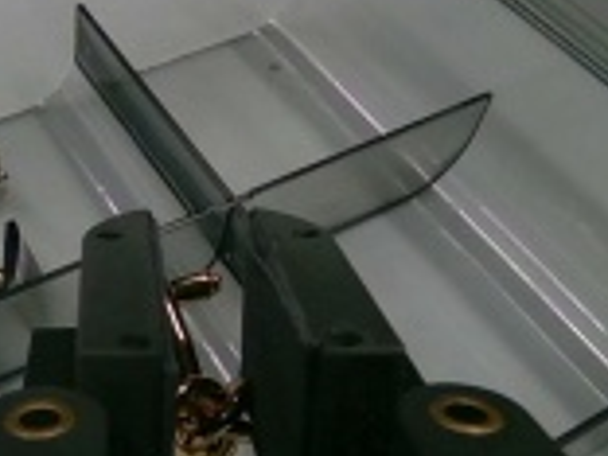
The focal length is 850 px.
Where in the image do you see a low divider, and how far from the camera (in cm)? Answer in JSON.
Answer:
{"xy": [150, 138], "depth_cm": 16.3}

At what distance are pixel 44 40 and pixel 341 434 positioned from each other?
125mm

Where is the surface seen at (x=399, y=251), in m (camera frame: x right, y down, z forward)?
(0.018, 0.005, 0.177)

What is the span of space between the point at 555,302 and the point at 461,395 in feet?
0.351

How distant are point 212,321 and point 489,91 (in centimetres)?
6.9

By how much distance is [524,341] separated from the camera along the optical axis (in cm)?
16.9

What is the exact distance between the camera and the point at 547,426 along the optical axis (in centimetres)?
15.9

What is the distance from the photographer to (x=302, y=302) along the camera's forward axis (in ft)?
0.270

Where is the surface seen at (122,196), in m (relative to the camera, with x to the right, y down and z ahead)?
(-0.038, -0.006, 0.173)

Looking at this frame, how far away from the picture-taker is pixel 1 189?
167 millimetres

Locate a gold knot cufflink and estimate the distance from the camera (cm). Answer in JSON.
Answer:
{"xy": [200, 407], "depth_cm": 9.1}

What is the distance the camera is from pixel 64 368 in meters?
0.083

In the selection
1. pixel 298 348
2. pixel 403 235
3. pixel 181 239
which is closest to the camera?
pixel 298 348

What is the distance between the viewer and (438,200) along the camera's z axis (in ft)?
0.610

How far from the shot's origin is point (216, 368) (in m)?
0.148

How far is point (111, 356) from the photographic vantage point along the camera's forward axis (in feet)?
0.235

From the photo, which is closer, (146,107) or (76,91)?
(146,107)

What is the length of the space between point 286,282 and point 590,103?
9.1cm

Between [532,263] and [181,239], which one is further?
[532,263]
